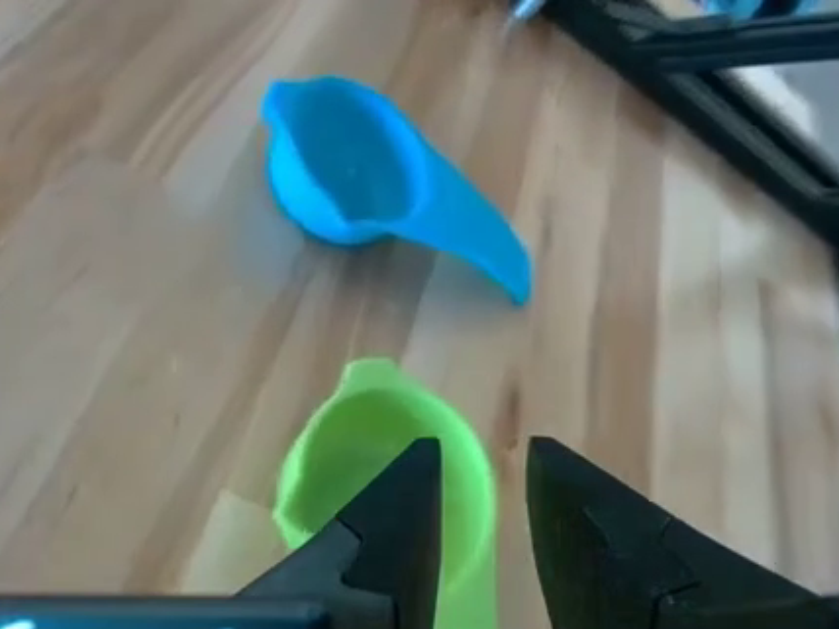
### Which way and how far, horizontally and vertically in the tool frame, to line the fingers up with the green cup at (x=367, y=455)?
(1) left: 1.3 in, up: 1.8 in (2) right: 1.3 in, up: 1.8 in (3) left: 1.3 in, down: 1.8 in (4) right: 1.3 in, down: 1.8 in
(3) left: 1.3 in, down: 1.8 in

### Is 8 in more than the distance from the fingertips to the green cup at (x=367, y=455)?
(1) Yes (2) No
(1) Yes

